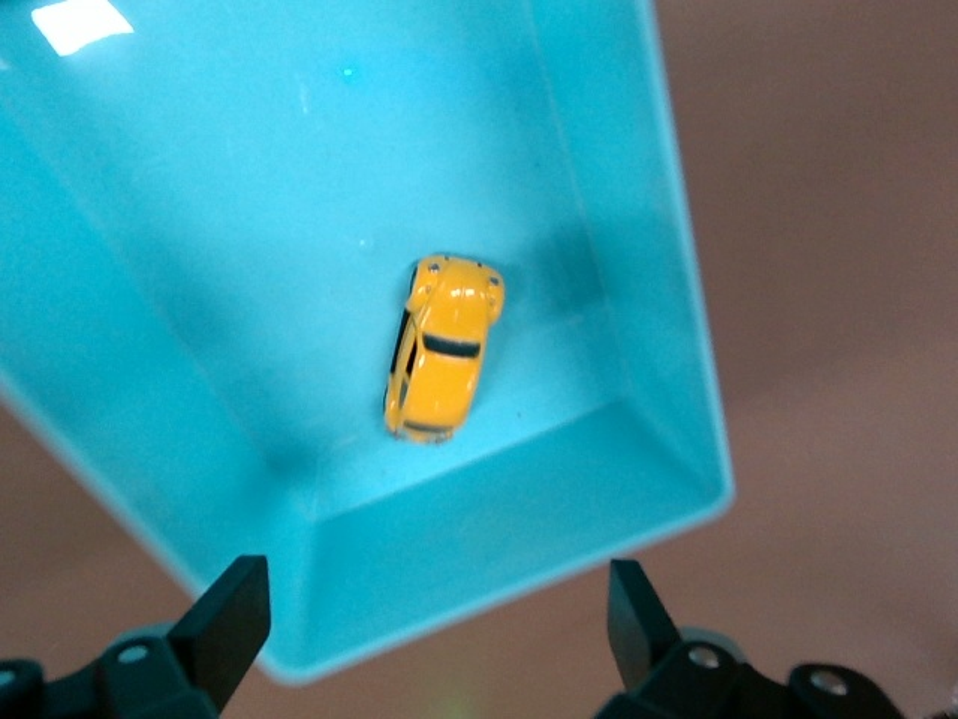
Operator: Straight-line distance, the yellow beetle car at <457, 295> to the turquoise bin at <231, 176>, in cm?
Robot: Close to 12.2 cm.
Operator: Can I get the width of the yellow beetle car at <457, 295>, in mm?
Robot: Something like 49 mm.
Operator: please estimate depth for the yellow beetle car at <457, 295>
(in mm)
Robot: Roughly 297 mm.
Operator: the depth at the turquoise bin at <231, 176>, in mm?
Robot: The camera is 275 mm from the turquoise bin at <231, 176>.
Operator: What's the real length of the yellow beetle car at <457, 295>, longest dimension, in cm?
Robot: I'd say 10.7 cm.
